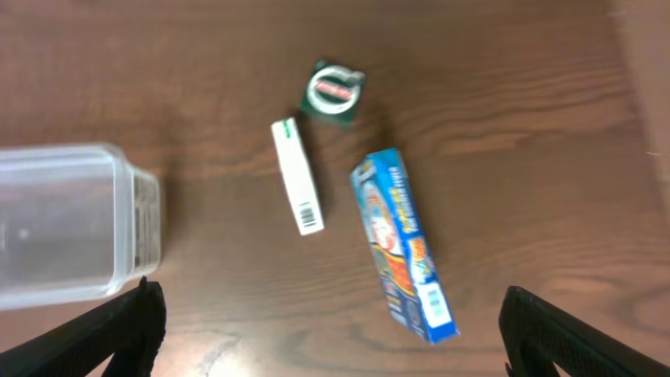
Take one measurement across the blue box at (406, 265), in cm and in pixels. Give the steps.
True span ≈ 17.0 cm
Edge pixels: (370, 154), (431, 342)
Span in the image = √((431 - 370)² + (342 - 154)²) = 198 px
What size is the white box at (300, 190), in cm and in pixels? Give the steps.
True span ≈ 12.1 cm
Edge pixels: (282, 120), (312, 232)
Span in the image = √((312 - 282)² + (232 - 120)²) = 116 px
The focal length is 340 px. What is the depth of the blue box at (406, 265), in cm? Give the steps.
Depth = focal length · true span / span in the image = 340 · 17.0 / 198 = 29.2 cm
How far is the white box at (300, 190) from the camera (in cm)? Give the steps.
Depth = focal length · true span / span in the image = 340 · 12.1 / 116 = 35.5 cm
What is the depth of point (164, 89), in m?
0.408
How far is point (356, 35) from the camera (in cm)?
42.8
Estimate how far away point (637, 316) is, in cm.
39.8
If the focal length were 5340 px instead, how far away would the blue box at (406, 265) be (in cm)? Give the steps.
Depth = focal length · true span / span in the image = 5340 · 17.0 / 198 = 458.5 cm
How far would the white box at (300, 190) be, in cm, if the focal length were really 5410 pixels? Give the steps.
Depth = focal length · true span / span in the image = 5410 · 12.1 / 116 = 564.3 cm
